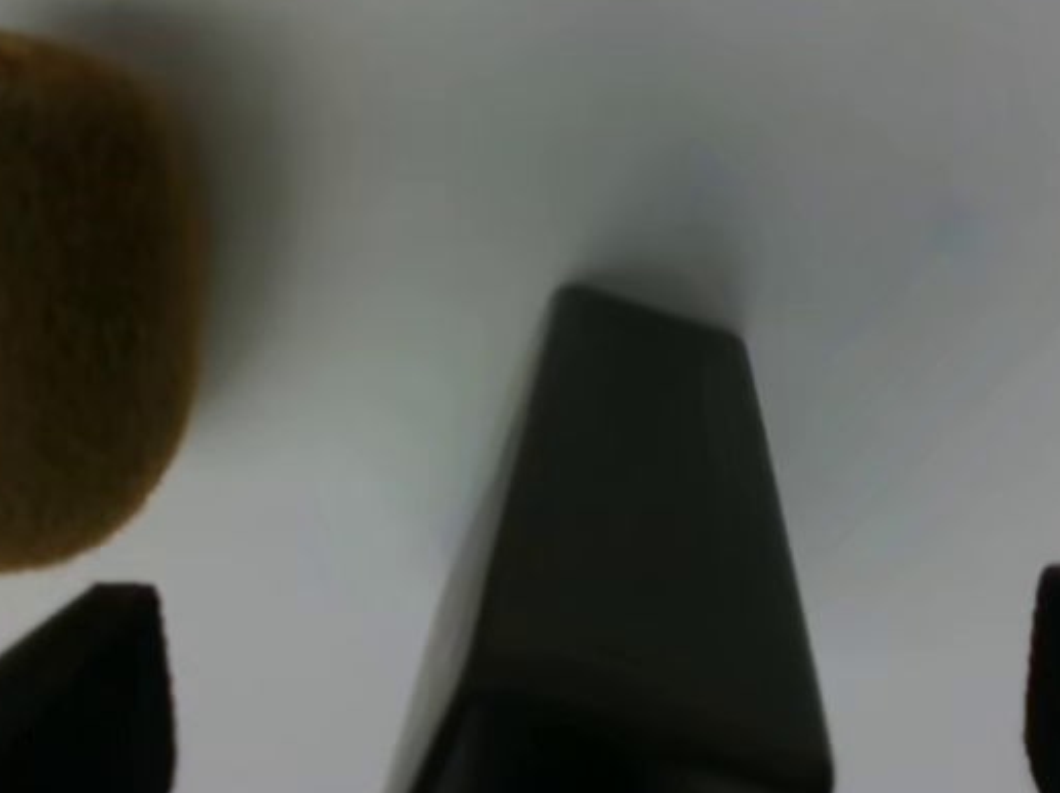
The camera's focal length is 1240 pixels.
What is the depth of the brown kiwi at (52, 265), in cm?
17.0
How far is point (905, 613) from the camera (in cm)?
23.0
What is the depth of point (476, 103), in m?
0.20
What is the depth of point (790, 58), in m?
0.20
